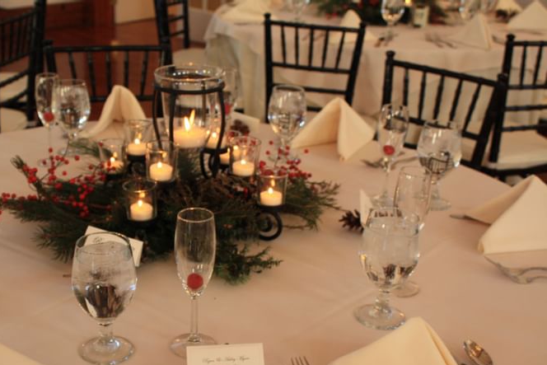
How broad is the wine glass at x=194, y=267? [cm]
4.8

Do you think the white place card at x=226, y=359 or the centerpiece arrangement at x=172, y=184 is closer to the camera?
white place card

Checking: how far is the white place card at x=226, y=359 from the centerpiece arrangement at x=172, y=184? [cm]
44.8

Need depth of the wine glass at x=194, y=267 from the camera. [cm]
135.4

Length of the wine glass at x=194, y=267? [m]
0.189

